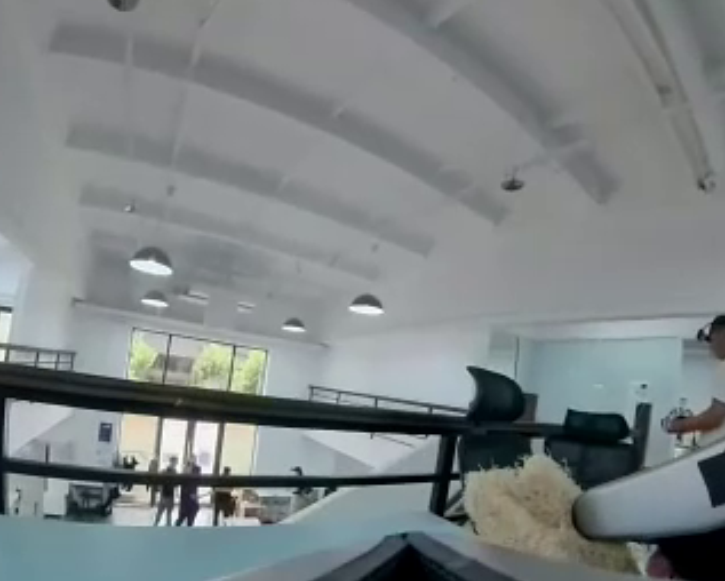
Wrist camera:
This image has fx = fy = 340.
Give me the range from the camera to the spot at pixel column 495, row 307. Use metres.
4.75 meters
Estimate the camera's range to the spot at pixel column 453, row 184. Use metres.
4.44 meters
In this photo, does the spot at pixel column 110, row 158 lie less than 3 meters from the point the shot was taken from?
nope
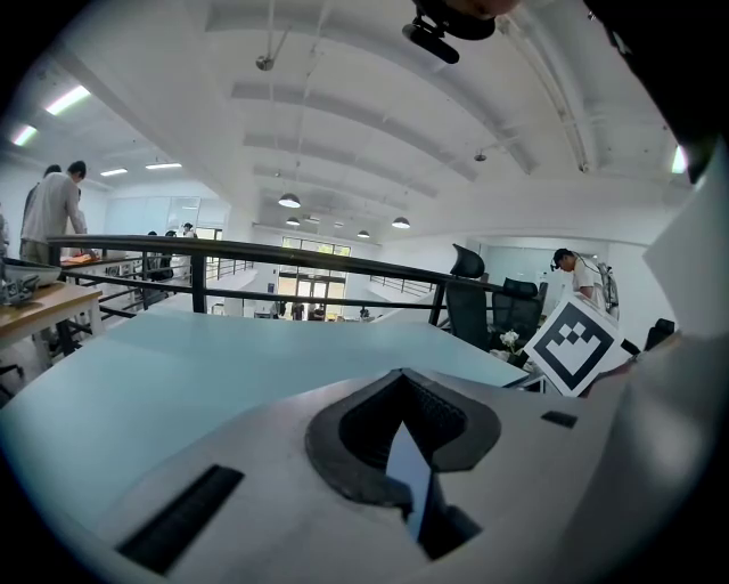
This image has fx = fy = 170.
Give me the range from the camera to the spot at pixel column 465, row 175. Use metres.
3.45 meters
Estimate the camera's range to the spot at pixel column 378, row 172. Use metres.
4.14 meters
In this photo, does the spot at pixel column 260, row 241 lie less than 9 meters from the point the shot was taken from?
yep
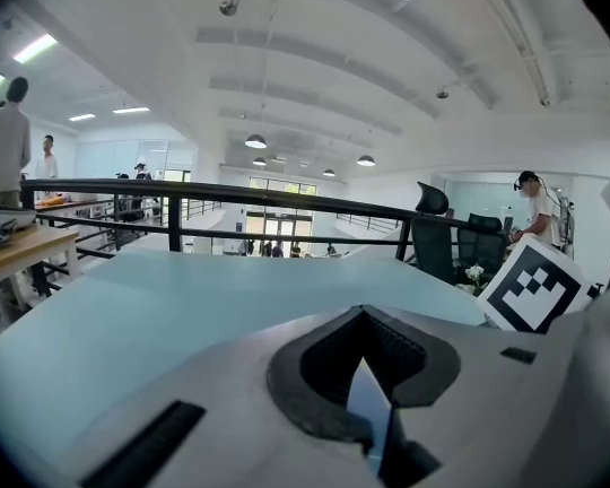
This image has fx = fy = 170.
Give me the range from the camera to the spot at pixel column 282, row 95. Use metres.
3.31 meters
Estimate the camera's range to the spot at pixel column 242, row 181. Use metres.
6.40 meters
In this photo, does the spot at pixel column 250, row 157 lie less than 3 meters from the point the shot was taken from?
nope
